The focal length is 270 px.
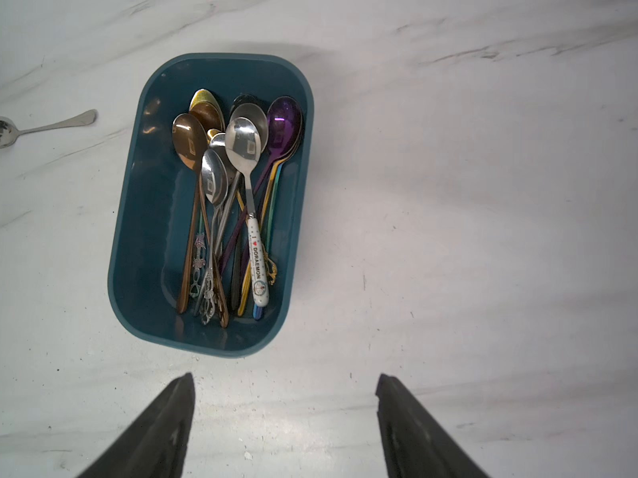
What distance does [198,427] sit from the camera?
10.43 inches

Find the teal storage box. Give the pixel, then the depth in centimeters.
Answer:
(148, 231), 25.0 centimeters

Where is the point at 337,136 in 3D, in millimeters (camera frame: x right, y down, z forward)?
(17, -102, 290)

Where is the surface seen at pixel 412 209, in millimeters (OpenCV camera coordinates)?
(90, -27, 282)

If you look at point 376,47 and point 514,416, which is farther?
point 376,47

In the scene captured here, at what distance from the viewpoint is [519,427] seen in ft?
0.862

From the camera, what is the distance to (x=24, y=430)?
265mm

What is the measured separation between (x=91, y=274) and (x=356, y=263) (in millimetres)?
303

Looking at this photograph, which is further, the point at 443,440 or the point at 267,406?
the point at 267,406

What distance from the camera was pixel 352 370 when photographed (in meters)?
0.269

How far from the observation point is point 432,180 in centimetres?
28.4

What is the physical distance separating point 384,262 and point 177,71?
263 millimetres

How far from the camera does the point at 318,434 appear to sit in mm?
263

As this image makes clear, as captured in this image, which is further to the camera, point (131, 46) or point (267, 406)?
point (131, 46)

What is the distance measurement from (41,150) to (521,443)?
1.964ft

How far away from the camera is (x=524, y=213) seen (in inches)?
11.01

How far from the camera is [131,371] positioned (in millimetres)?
271

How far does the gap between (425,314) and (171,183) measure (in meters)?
0.291
